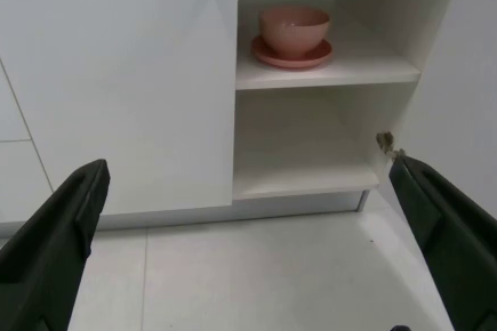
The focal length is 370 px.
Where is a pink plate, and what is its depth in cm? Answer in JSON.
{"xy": [317, 56], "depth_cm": 75.2}
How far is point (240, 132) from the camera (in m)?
1.046
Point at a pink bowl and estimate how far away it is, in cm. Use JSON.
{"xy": [302, 38], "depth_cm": 72.8}
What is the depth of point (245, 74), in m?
0.727
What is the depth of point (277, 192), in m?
0.910
